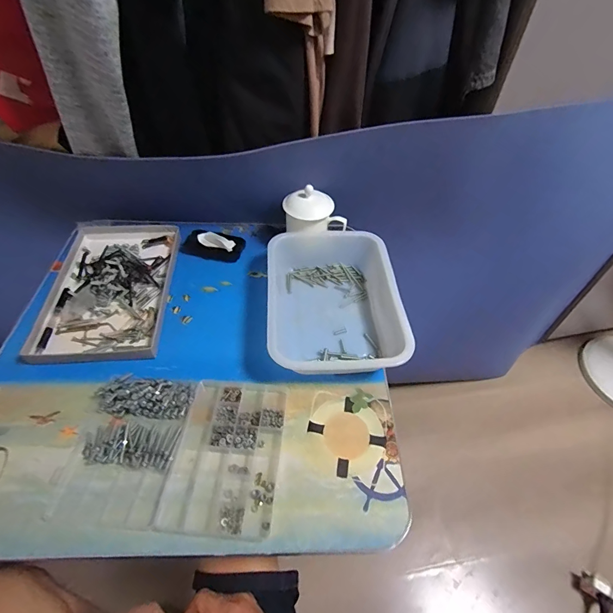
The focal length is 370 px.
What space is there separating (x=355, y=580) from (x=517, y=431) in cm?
60.3

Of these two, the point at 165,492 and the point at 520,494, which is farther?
the point at 520,494

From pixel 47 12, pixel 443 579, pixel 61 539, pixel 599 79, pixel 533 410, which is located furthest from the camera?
pixel 533 410

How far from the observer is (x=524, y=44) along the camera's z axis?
540mm

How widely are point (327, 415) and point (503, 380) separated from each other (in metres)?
0.898

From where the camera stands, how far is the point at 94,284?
24.62 inches

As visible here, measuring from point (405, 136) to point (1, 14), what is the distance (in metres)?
0.627

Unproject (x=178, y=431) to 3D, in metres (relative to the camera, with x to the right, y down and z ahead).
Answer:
(-0.170, 0.167, 0.486)

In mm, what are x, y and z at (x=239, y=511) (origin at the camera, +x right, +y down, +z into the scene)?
(-79, 242, 432)

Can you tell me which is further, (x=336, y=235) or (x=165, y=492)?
(x=336, y=235)

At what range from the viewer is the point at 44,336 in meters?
0.567

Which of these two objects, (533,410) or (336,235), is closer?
(336,235)

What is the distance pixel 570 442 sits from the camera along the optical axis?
1014 millimetres

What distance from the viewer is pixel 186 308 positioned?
63.4 centimetres

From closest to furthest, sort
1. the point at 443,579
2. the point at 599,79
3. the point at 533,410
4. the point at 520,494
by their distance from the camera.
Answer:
the point at 599,79, the point at 443,579, the point at 520,494, the point at 533,410

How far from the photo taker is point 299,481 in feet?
1.490

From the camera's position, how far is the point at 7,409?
0.501m

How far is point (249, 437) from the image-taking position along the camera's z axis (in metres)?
0.481

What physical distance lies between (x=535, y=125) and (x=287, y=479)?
72.9 centimetres

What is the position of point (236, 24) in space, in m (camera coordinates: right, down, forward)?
(-0.096, -0.387, 0.501)

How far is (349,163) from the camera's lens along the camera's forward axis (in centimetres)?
64.9

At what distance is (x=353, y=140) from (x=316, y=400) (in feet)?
1.415

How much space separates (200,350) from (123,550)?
276 mm
